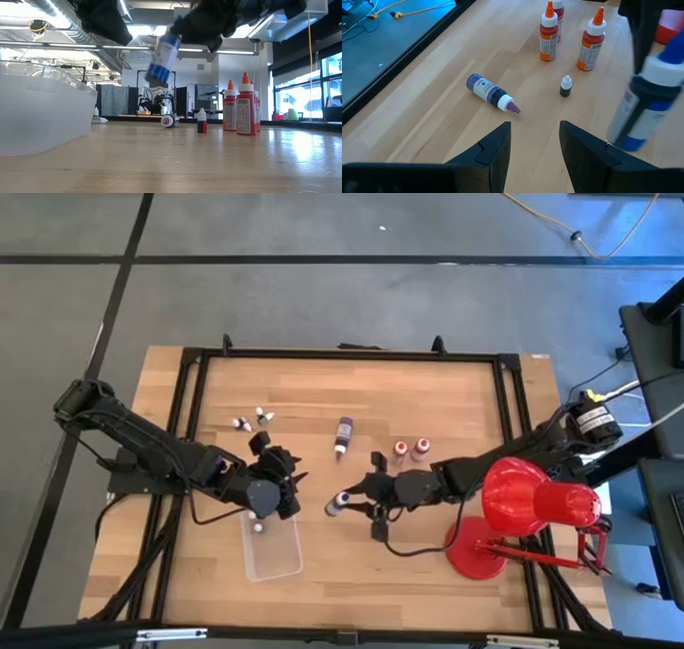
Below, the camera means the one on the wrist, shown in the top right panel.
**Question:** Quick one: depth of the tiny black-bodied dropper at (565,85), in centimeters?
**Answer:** 29.4 centimeters.

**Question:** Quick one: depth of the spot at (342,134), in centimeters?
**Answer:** 33.5 centimeters.

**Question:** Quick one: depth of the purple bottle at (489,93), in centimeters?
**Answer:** 30.6 centimeters.

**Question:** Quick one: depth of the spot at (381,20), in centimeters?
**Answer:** 239.7 centimeters.

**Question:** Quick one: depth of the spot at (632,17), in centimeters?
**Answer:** 16.7 centimeters.

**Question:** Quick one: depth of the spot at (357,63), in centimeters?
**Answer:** 191.2 centimeters.

